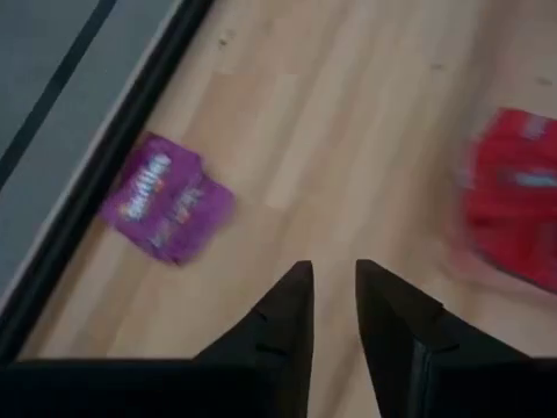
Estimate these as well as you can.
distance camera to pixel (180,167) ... 32.2 centimetres.
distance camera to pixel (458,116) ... 30.8 centimetres.
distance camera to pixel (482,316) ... 26.4 centimetres.
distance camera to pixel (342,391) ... 26.5 centimetres.
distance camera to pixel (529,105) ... 30.1 centimetres.
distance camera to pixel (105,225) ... 33.0 centimetres.
